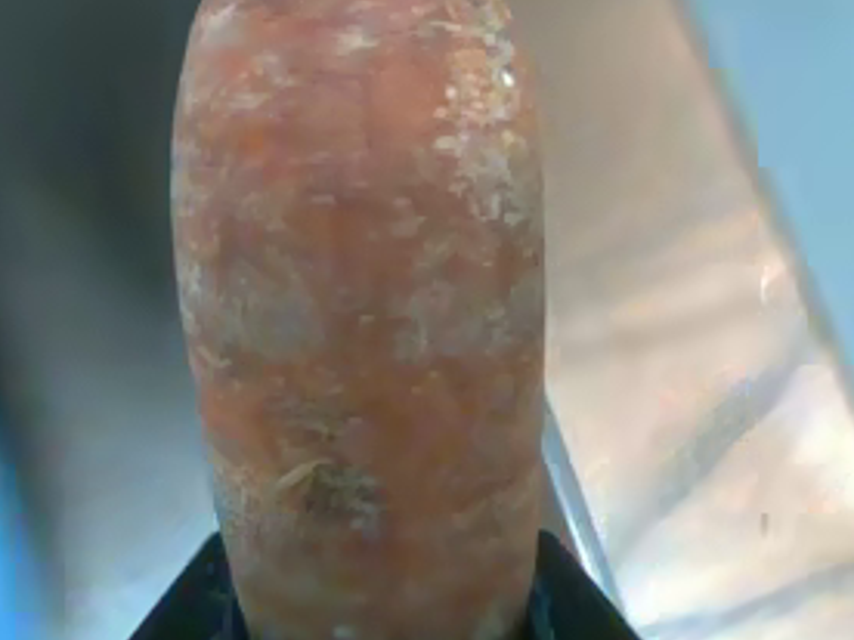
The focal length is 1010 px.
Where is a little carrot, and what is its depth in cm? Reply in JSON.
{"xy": [363, 292], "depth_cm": 6.1}
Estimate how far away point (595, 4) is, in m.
0.234
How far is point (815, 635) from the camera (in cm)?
22.9
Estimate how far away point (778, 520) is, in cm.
23.0
